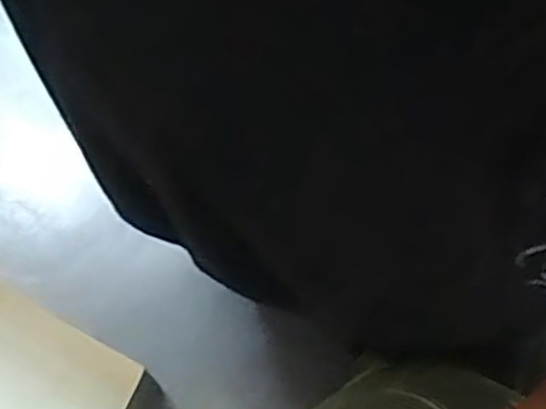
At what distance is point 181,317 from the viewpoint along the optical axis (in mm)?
537

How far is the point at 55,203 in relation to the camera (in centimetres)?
58.1

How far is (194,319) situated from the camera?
53.7 cm

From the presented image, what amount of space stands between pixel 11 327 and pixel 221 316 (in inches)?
5.87

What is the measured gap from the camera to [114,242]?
555 mm

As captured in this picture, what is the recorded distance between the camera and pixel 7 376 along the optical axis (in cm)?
51.1

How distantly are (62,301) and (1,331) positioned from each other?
4.7cm

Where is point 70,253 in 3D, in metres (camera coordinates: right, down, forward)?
(-0.148, 0.038, 0.556)

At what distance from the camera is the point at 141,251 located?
55.4cm

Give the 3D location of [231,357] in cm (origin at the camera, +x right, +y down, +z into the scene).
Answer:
(-2.9, 11.1, 52.4)

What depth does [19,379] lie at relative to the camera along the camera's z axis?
506mm

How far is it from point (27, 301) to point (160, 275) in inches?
3.80

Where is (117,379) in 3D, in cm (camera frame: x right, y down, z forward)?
(-9.8, 11.2, 46.8)

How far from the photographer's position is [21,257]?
1.850 ft

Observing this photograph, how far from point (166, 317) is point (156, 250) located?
0.05 metres

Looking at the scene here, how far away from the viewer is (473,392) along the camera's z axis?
0.43 m
